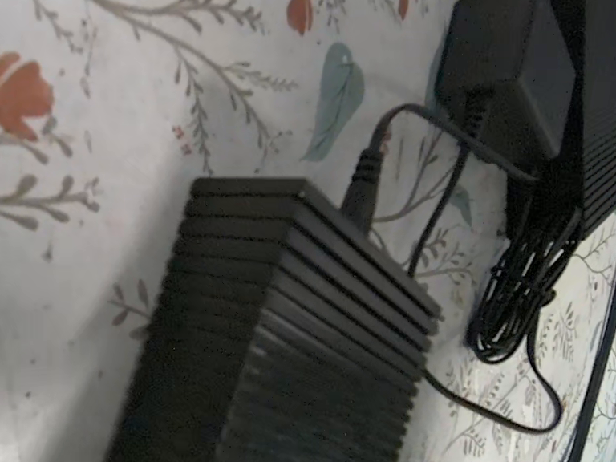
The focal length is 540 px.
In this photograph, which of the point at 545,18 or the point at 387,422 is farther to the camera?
the point at 545,18

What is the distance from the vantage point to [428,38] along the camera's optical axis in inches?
7.65

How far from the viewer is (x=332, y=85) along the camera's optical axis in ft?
0.496

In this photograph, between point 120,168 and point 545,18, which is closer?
point 120,168

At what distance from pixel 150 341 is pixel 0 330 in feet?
0.097

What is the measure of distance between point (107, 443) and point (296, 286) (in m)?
0.045

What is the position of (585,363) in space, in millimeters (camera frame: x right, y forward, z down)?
(172, 399, 83)

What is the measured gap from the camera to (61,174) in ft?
0.282

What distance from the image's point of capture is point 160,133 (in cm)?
10.4

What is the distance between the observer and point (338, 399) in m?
0.109

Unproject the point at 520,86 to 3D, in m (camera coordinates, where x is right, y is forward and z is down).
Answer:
(0.061, 0.189, -0.040)

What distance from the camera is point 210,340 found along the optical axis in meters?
0.092

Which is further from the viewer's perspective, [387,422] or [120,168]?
[387,422]

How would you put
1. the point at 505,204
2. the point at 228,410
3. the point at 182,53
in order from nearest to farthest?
the point at 228,410 < the point at 182,53 < the point at 505,204

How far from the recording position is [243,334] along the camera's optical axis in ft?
0.293

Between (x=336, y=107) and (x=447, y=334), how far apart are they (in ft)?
0.349

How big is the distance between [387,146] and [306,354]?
91 millimetres

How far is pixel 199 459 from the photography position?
0.084m

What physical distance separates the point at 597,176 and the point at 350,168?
0.146m

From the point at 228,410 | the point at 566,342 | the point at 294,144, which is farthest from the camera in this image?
the point at 566,342

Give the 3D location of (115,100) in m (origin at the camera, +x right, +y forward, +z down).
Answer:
(-0.035, 0.095, -0.022)

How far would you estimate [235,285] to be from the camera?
9.4 centimetres

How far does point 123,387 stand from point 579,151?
208mm
